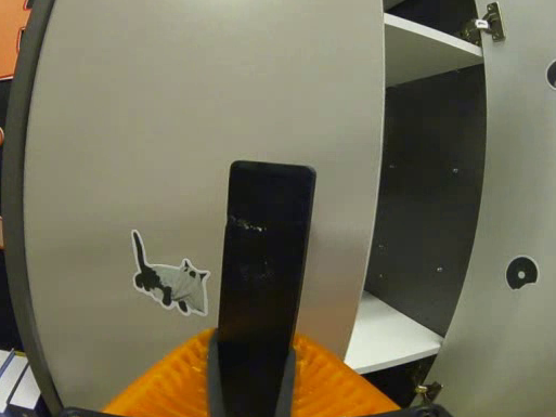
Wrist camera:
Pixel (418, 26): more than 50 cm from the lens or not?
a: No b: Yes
a
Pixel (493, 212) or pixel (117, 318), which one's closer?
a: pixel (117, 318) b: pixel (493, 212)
a
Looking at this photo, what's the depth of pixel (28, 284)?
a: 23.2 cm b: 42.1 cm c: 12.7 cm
a
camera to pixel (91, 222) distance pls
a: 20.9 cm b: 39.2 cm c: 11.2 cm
a
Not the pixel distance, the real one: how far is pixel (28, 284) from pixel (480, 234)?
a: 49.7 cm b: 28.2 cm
a
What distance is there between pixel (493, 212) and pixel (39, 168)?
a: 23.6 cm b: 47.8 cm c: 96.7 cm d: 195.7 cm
b
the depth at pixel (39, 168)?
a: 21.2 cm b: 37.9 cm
a
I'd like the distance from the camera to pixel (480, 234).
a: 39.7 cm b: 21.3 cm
a
